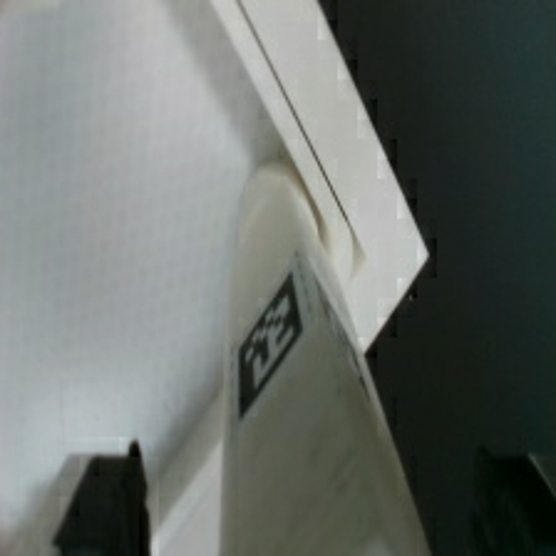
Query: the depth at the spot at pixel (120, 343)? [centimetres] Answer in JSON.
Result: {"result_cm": 19.1}
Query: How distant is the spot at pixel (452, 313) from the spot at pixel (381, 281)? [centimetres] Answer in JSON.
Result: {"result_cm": 6.9}
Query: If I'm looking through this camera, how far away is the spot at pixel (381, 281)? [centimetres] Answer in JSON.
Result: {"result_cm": 17.1}
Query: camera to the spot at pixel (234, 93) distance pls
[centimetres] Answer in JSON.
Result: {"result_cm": 17.3}
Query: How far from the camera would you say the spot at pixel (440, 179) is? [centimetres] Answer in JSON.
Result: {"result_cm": 19.8}
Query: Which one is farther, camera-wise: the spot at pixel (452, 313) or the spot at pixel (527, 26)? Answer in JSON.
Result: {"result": "spot at pixel (452, 313)"}
